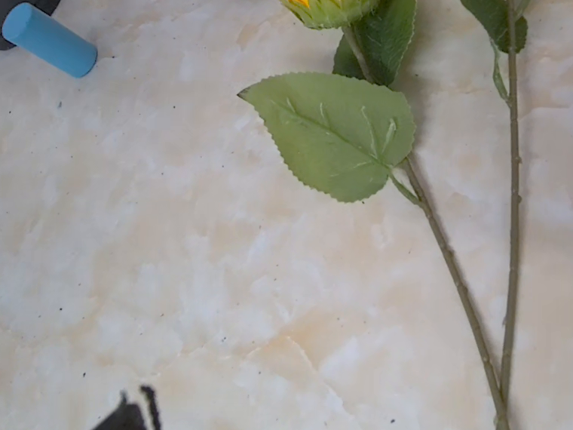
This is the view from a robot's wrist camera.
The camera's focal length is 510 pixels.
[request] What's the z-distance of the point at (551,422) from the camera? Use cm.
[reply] about 21.2 cm
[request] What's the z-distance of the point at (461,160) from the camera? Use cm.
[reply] about 25.9 cm
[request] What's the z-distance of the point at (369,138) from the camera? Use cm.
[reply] about 27.1 cm
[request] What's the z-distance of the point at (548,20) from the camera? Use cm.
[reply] about 24.9 cm
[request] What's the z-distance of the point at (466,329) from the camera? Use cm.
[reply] about 24.0 cm
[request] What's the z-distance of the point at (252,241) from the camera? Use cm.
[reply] about 32.1 cm
